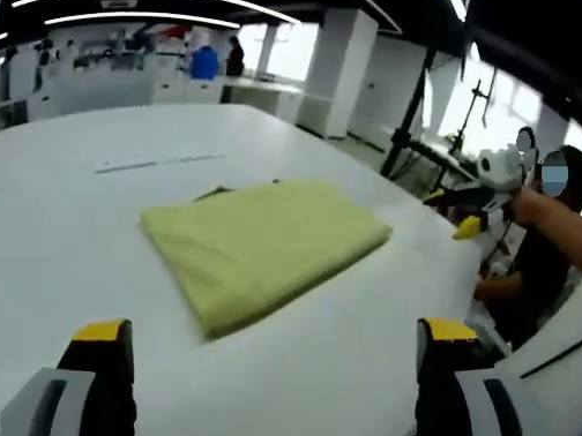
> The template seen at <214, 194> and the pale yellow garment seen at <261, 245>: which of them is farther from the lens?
The template is further.
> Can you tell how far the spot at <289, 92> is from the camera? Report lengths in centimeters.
The depth is 284.1 cm.
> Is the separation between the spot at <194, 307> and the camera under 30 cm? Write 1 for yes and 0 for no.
1
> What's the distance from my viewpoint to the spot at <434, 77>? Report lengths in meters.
That's 3.363 m.
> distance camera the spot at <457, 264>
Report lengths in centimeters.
Maybe 41.8 cm.
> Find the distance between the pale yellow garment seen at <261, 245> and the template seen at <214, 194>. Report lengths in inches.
Straight line: 5.5 in.
